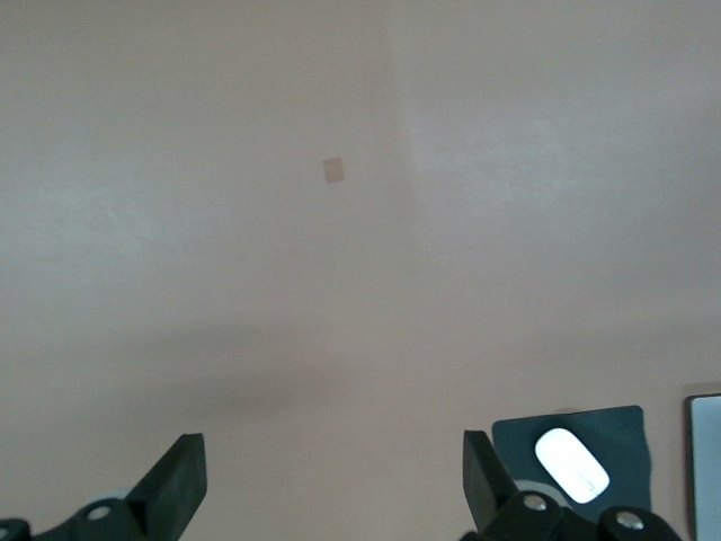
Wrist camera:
Measure the straight-line distance from the spot at (278, 427) to the mouse @ (571, 466). I need it in centimetres. Number only.
39.1

What's the range from the camera to the mouse @ (571, 466) (centimetres)? Number only.
56.9

depth from camera for the spot at (541, 510)
I need it in centimetres. Number only.
10.0

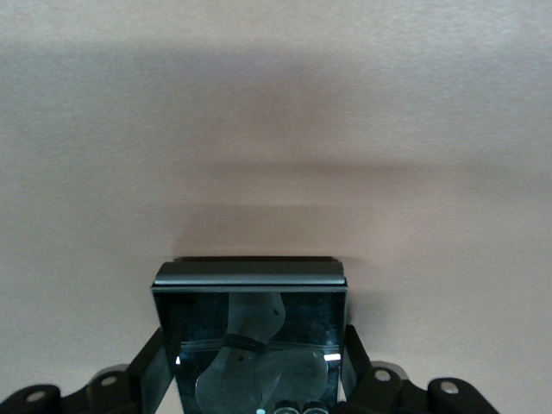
Measure the straight-line distance from the small squarish black folded phone @ (249, 332) to the spot at (466, 348). I need it in centimetres. Number only.
10.0

What's the range from the camera to the spot at (466, 348) (centimetres)? Number only.
15.2

depth from camera for the small squarish black folded phone @ (249, 332)
I need it in centimetres. Number only.
13.3

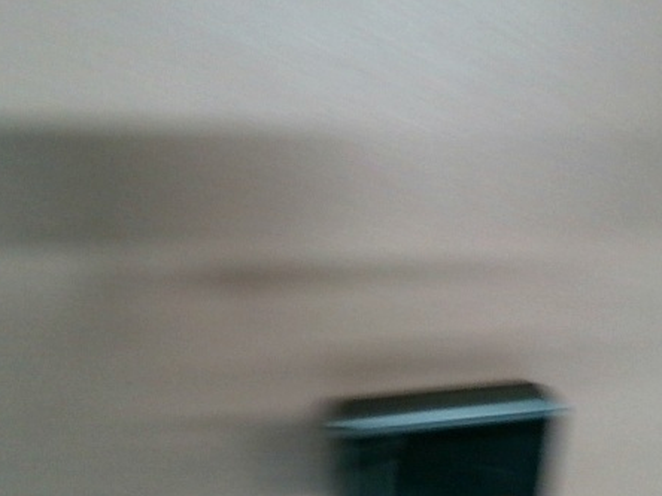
Measure the straight-line distance from the spot at (415, 253) to the small squarish black phone @ (443, 486). I need it in centimetres. Number only.
7.8

What's the range from the camera to the small squarish black phone @ (443, 486) (centimetres)? Number only.
18.3

depth from camera for the spot at (561, 9)
I need it in centimetres. Number only.
16.1

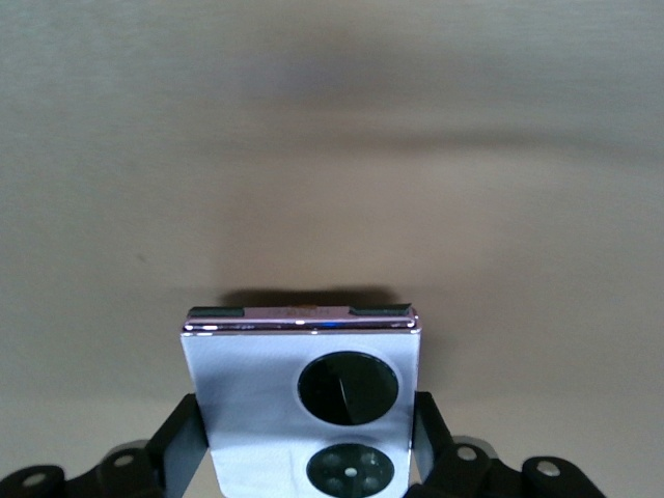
Measure the straight-line distance from the spot at (75, 420) to the phone @ (250, 375). I need it in centimetres. Number only.
10.6

What's the range from the camera to the phone @ (250, 375) (centimetres)? Number only.
12.7

depth from camera for the spot at (59, 218)
I need it in centimetres. Number only.
12.8

